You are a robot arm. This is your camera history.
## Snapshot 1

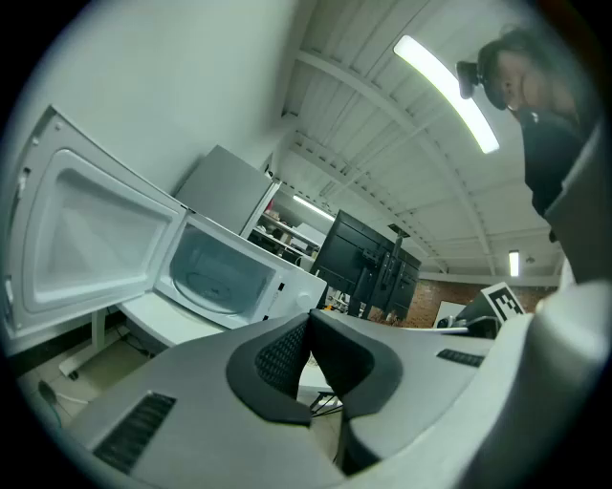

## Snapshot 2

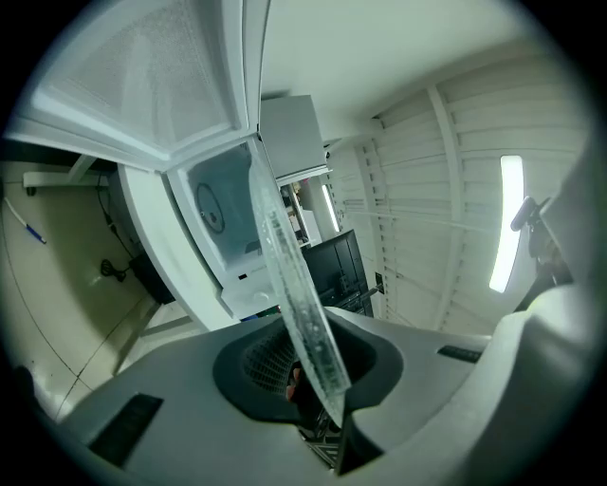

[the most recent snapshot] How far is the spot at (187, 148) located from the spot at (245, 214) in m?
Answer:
0.33 meters
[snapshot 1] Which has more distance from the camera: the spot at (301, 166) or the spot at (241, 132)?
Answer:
the spot at (301, 166)
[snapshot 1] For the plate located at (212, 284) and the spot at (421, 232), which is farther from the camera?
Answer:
the spot at (421, 232)
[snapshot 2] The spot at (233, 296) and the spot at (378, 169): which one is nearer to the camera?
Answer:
the spot at (233, 296)
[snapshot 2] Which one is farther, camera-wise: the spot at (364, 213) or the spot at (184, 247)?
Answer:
the spot at (364, 213)
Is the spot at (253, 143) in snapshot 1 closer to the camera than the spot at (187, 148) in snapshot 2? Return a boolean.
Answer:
false
